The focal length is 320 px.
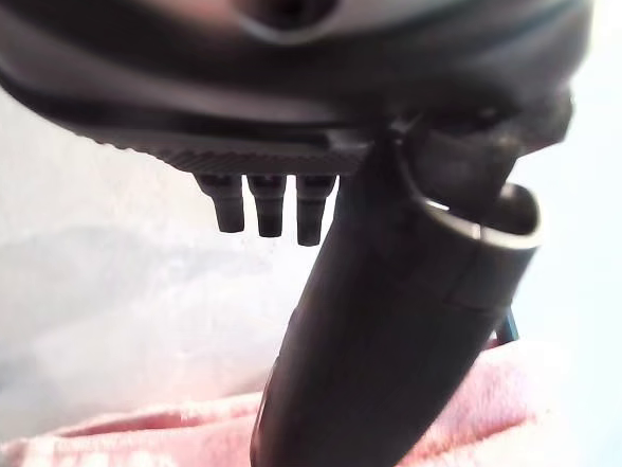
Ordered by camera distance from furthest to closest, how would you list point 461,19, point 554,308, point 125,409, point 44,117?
point 554,308, point 125,409, point 44,117, point 461,19

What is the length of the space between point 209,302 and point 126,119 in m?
0.21

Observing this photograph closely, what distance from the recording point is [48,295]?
230 mm

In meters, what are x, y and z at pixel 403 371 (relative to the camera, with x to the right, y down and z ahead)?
(0.017, 0.025, 0.059)

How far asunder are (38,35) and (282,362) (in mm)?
79

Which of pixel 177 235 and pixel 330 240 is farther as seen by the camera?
pixel 177 235

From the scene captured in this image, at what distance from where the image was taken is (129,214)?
243 millimetres

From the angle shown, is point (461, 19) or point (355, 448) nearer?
point (461, 19)

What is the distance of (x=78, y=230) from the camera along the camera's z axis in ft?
0.78

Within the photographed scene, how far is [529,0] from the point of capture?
41 millimetres

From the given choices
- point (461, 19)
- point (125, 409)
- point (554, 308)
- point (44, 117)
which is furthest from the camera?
point (554, 308)

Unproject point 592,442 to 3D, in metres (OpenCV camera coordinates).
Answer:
(0.260, 0.192, 0.288)

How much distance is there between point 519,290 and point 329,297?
29.5 centimetres

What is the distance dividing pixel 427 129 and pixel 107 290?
258 mm

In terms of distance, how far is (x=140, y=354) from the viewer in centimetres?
23.6

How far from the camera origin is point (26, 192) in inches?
9.18

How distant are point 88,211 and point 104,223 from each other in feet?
0.05

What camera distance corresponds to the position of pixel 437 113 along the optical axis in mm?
52

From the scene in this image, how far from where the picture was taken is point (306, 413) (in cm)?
7.4

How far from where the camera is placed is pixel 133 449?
192 mm

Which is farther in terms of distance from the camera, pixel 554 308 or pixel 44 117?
pixel 554 308

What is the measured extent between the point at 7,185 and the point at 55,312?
10.0 centimetres

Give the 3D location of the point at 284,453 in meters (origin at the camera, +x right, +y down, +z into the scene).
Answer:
(-0.007, 0.059, 0.085)
